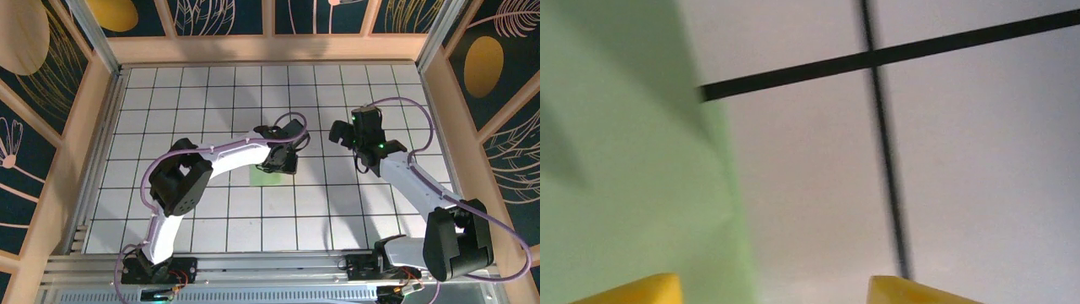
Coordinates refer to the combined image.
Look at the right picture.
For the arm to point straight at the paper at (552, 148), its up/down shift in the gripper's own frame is 2.4 cm up.
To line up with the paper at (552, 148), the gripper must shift left.
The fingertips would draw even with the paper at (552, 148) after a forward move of 2.3 cm.
